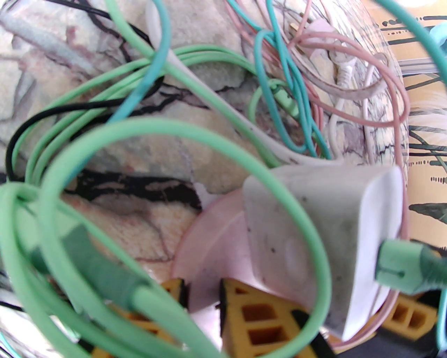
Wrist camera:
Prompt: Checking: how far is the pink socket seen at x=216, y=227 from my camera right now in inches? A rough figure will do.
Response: Somewhere near 4 inches.

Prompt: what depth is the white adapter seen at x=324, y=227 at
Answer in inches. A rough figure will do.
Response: Depth: 2 inches.

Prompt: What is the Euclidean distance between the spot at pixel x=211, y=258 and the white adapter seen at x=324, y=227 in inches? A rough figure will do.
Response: Best guess: 2 inches.

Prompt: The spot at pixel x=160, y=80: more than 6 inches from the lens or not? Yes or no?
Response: no

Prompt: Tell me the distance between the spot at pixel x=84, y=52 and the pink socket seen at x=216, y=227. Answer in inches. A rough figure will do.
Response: About 4 inches apart.

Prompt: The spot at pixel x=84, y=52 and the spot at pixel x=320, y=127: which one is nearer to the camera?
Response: The spot at pixel x=84, y=52, by the look of it.

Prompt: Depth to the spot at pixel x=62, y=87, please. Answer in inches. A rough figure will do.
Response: Roughly 3 inches.

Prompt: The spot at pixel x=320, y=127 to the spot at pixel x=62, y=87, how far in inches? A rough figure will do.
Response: ~7 inches

